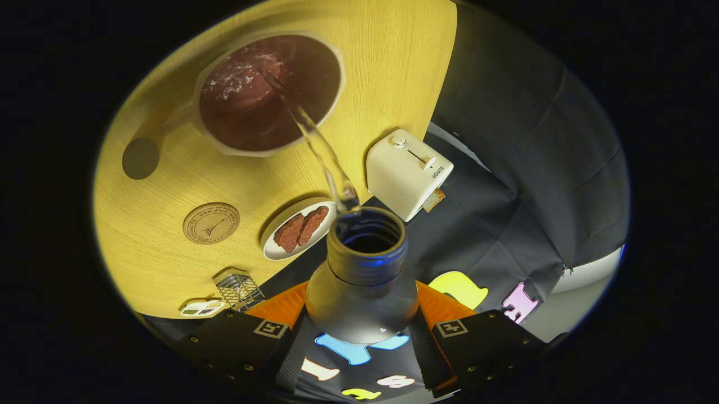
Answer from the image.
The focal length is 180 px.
Question: Find the distance between the point @ [269, 92] and the camera. Answer in a sentence.
Answer: In camera coordinates, the point @ [269, 92] has a depth of 12.0 cm.

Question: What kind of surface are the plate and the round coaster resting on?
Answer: They are on a light yellow wood-grain table.

Question: Tell me the distance from the camera to the bottle @ [362, 287]. Answer in a sentence.
Answer: The range from the camera to the bottle @ [362, 287] is 7.4 cm.

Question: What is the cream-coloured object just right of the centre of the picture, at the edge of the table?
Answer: A toaster

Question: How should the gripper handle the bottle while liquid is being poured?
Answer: Hold it firmly and tilt it slowly so the stream stays inside the bowl.

Question: What distance is point [510, 220] from the camera at? Answer in a sentence.
Answer: The estimated depth of point [510, 220] from the camera is 70.7 cm.

